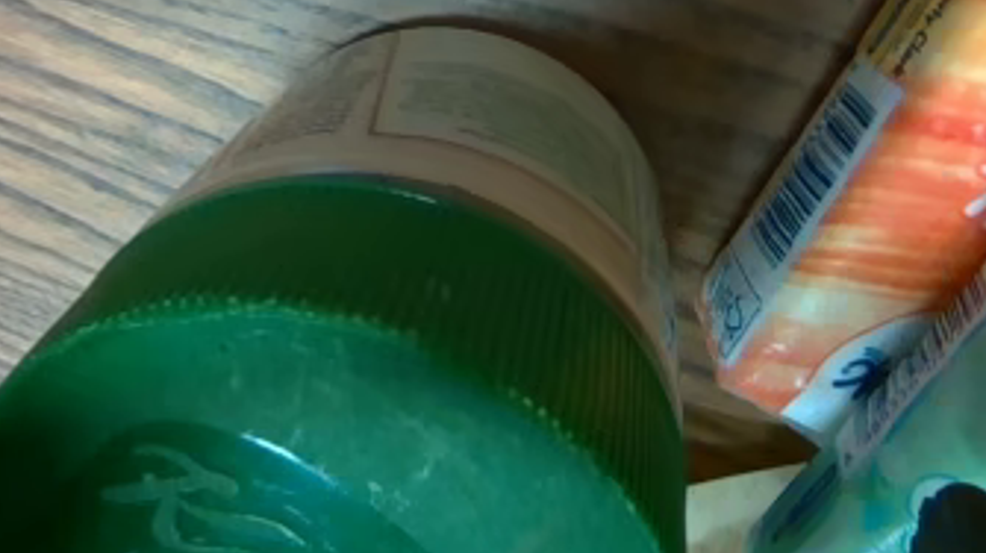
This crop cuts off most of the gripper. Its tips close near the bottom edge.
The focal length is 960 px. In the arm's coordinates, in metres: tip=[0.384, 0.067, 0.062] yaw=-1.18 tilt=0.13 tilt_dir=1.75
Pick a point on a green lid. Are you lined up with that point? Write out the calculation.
Green lid: pixel (316, 492)
Going straight down, the gripper lands at: (460, 528)
Offset right in the image: about -0.009 m
Offset up in the image: about 0.017 m
Image right, in the arm's axes = (cos(yaw), sin(yaw)) = (cos(-1.18), sin(-1.18)) = (0.381, -0.925)
Image up, in the arm's axes = (-sin(yaw), cos(yaw)) = (0.925, 0.381)
Move = offset right * image right + offset up * image up = -0.009 * (0.381, -0.925) + 0.017 * (0.925, 0.381) = (0.012, 0.015) m
Goal = tip + move = (0.384, 0.067) + (0.012, 0.015) = (0.396, 0.082) m
Distance to move = sqrt(0.012^2 + 0.015^2) = 0.019 m
Lined up (within 0.02 m)? 0.019 < 0.02, so yes
